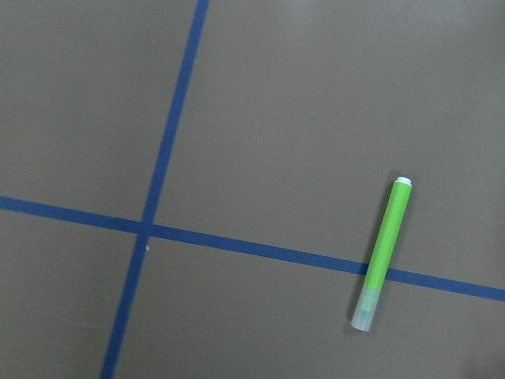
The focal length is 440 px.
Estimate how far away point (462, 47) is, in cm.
41.2
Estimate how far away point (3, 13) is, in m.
0.362
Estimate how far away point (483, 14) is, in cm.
41.9
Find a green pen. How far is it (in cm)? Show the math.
Position in the image: (401, 187)
Edges: (359, 329), (405, 177)
Span in pixels = sqrt((405 - 359)**2 + (329 - 177)**2) = 159 px
Physical span ~ 13.0 cm
Depth = focal length * physical span / span in pixels = 440 * 13.0 / 159 = 36.0 cm
